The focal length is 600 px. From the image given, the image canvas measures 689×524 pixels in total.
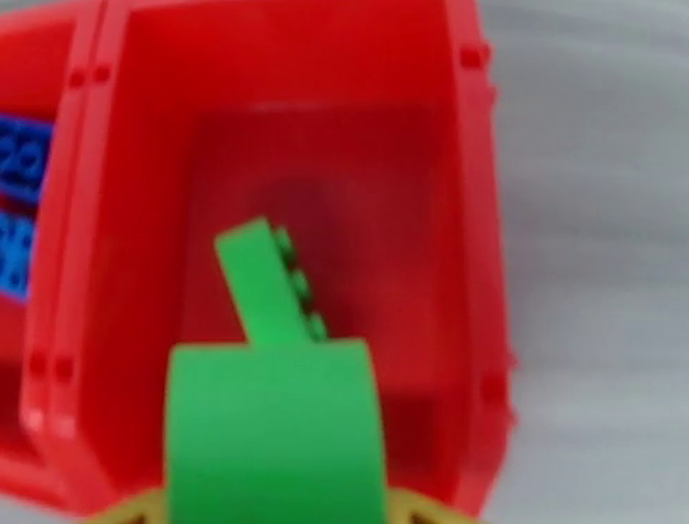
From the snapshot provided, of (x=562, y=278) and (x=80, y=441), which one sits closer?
(x=80, y=441)

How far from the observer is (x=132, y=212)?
0.177 metres

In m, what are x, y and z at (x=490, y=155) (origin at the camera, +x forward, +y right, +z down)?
(0.148, 0.038, -0.027)

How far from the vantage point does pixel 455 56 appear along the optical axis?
154 millimetres

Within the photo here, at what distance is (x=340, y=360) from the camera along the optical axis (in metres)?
0.087

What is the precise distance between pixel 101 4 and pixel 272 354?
0.145 metres

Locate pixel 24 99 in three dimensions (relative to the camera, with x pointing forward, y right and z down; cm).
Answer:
(21.7, -13.6, -6.9)

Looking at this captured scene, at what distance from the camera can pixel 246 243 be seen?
194mm

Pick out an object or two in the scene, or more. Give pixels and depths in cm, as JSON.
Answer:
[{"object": "blue bricks", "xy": [0, 155], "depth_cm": 22.5}, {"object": "green brick", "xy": [274, 458], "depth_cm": 7.9}]

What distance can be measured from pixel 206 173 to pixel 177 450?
0.172 m

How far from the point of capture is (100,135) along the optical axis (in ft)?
0.513

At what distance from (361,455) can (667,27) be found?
26.1 centimetres

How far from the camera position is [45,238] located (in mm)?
153

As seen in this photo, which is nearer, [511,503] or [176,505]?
[176,505]

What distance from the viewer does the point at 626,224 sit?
21.9cm

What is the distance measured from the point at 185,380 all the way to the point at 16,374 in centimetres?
18.6

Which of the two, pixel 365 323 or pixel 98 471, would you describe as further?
pixel 365 323

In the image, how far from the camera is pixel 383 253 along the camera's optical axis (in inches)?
8.78
